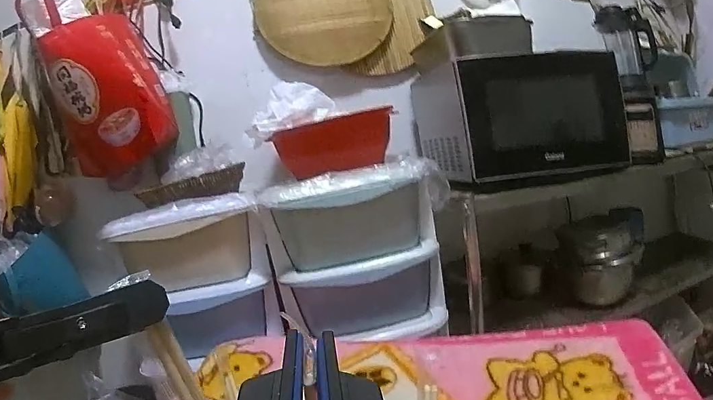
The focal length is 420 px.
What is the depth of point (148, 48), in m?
1.035
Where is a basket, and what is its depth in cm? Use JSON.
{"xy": [219, 183], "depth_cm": 88.0}
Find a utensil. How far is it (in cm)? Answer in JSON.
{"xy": [321, 5], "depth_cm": 102.8}
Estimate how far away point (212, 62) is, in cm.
108.0
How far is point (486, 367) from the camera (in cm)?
57.4
